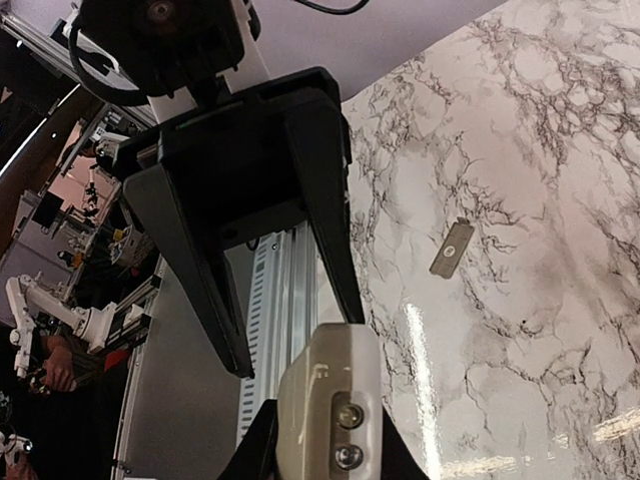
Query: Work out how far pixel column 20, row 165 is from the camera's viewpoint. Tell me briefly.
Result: The range from the camera to pixel column 20, row 165 is 311.9 cm.
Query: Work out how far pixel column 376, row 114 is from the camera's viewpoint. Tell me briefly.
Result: The range from the camera to pixel column 376, row 114 is 51.0 cm.
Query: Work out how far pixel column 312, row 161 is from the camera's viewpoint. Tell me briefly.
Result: The range from the camera to pixel column 312, row 161 is 11.4 cm.
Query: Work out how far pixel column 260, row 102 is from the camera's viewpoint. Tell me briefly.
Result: The range from the camera to pixel column 260, row 102 is 12.6 cm.
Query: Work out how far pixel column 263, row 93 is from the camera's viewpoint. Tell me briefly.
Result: The range from the camera to pixel column 263, row 93 is 13.3 cm.
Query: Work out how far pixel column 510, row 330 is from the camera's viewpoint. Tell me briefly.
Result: The range from the camera to pixel column 510, row 330 is 23.4 cm.
